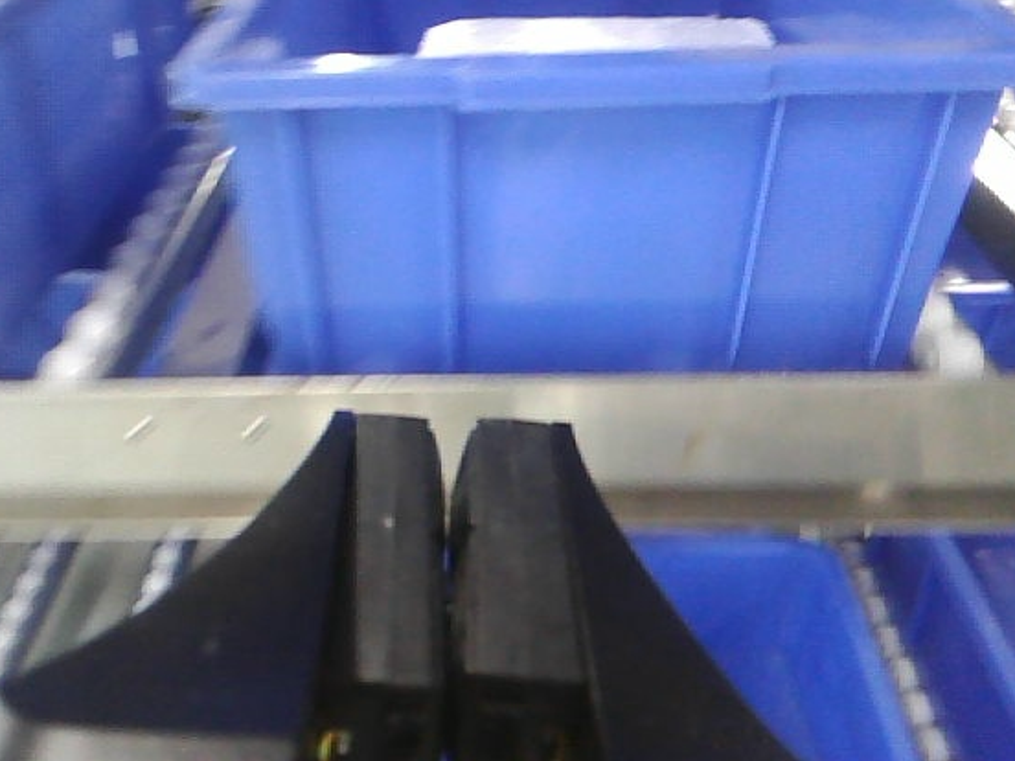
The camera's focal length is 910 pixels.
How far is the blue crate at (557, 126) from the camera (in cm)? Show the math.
Actual size ~ 33.1 cm
Edges: (221, 126), (988, 126)
Size in pixels = 988 - 221 = 767 px
Distance = focal length * actual size / size in pixels = 910 * 33.1 / 767 = 39.3 cm
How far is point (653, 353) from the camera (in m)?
0.459
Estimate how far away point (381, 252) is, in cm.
42.9
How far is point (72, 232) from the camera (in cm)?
58.7
